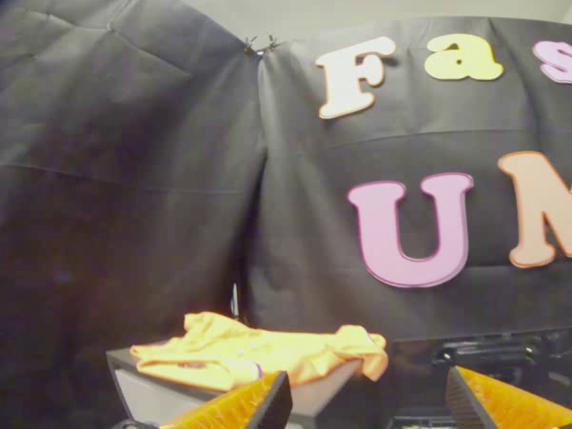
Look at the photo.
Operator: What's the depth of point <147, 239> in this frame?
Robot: 64.2 centimetres
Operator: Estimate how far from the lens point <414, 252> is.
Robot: 68.6 centimetres
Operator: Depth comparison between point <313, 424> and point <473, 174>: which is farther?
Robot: point <473, 174>
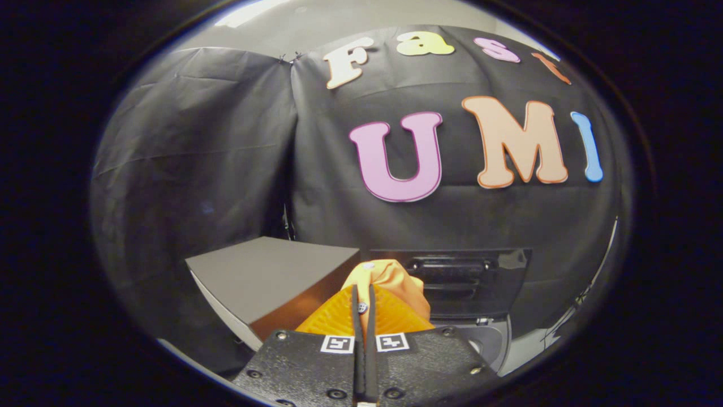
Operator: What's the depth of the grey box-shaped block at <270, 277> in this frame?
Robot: 27.1 centimetres
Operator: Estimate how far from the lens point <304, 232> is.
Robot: 78.5 centimetres
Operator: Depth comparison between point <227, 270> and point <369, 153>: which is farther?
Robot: point <369, 153>
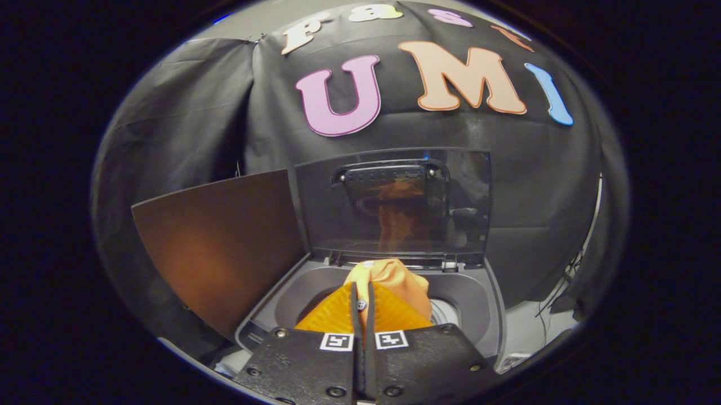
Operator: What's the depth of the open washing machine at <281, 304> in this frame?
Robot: 25.1 centimetres
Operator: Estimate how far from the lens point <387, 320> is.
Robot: 8.3 centimetres
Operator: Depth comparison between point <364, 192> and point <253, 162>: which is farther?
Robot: point <253, 162>
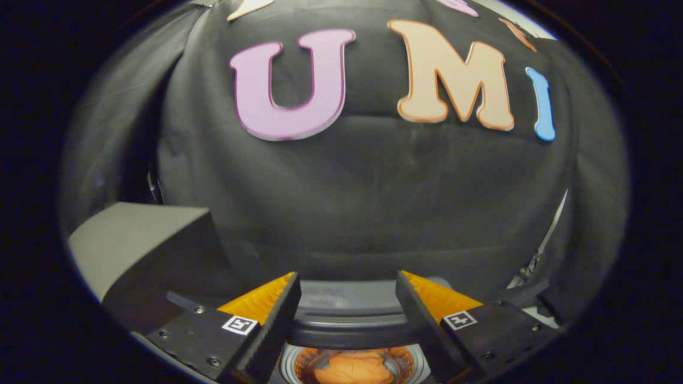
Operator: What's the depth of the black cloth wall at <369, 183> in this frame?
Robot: 40.9 centimetres
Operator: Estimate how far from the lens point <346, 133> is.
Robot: 37.3 centimetres
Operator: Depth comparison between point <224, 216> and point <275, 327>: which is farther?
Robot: point <224, 216>
